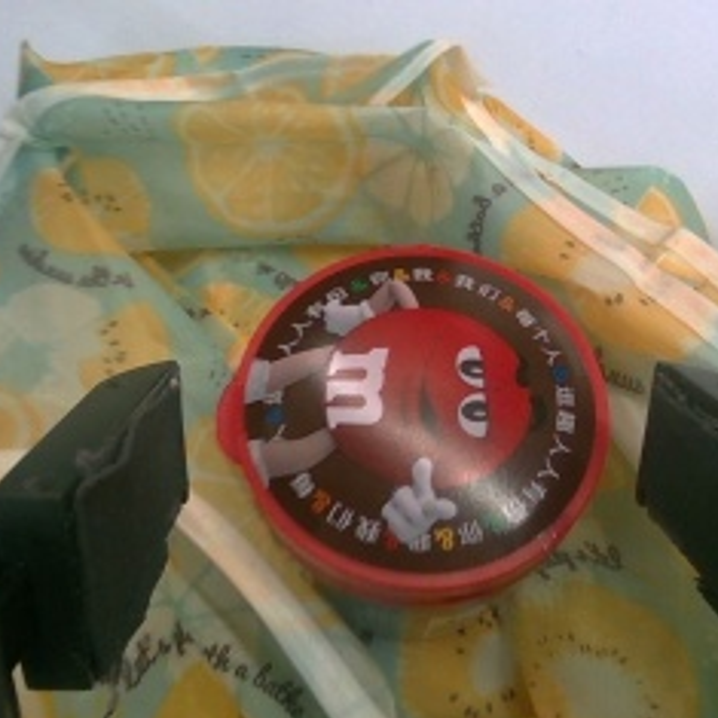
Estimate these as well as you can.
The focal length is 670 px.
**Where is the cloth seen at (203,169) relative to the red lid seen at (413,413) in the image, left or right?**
left

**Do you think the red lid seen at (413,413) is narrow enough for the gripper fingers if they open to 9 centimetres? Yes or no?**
Yes.

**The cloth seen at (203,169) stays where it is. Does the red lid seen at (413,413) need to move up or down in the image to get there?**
up

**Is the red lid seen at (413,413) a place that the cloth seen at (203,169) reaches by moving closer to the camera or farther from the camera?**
closer

